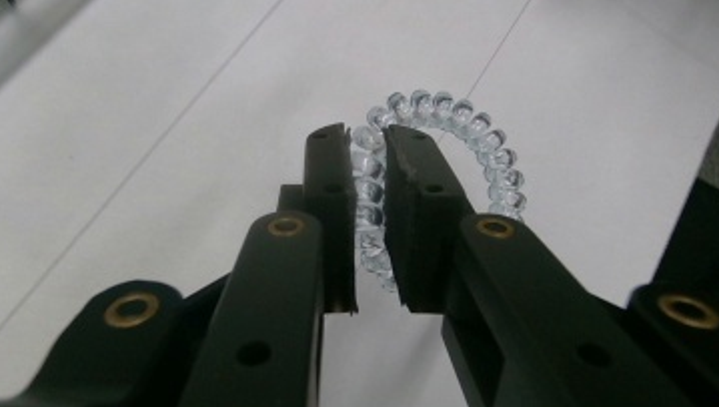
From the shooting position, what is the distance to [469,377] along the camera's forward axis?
7.9 centimetres

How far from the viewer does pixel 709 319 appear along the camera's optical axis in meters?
0.066

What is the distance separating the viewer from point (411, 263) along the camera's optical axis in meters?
0.090

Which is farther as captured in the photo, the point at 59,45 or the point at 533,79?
the point at 533,79

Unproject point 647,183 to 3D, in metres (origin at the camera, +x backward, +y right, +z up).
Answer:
(-0.205, 0.132, 0.009)

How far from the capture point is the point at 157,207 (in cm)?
16.0

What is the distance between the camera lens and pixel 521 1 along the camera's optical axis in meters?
0.214

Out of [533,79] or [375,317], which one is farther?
[533,79]

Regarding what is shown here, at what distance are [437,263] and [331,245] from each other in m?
0.022

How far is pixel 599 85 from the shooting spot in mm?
212

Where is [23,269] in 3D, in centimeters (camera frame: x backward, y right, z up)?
(-14.7, -11.9, -2.4)

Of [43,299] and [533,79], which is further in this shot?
[533,79]

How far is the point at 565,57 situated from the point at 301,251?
0.628 feet

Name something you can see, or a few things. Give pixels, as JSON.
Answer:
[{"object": "clear spiral hair tie", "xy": [453, 153]}]

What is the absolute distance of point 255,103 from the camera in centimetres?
17.6

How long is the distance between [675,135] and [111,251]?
0.254 m

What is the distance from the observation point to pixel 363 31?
19.3 centimetres

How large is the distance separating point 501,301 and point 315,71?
0.144 meters
